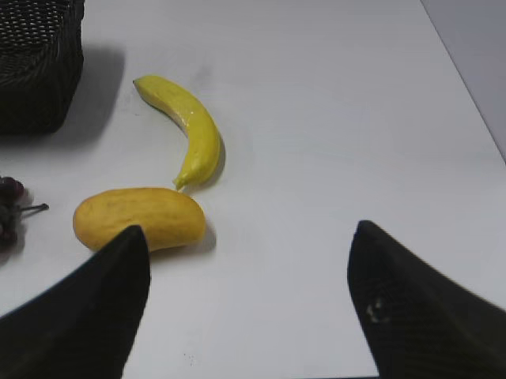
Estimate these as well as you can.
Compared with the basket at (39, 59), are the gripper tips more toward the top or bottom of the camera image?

bottom

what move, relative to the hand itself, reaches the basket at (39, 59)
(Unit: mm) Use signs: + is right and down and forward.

-189, -21, 277

